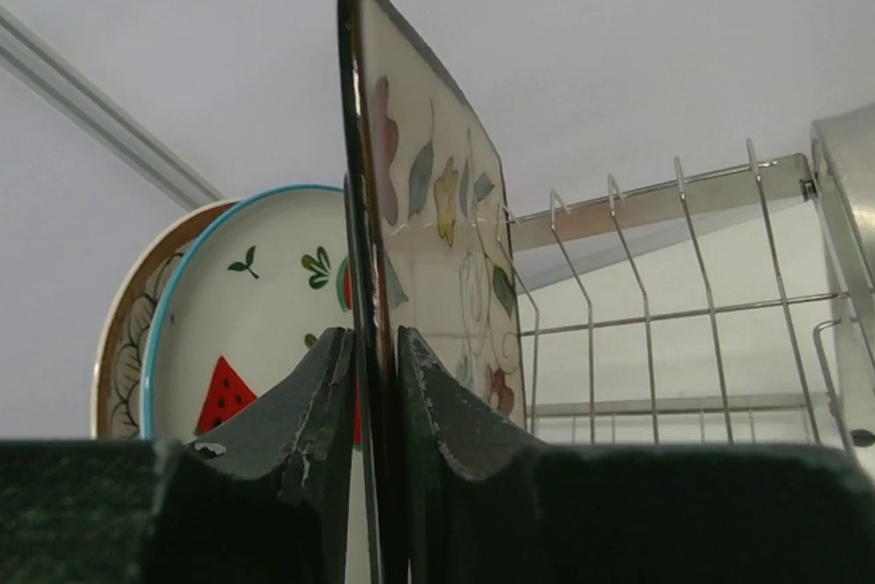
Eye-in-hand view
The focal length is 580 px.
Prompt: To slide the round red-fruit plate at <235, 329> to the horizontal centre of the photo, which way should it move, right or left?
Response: right

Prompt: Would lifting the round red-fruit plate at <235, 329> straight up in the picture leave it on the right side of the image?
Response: no

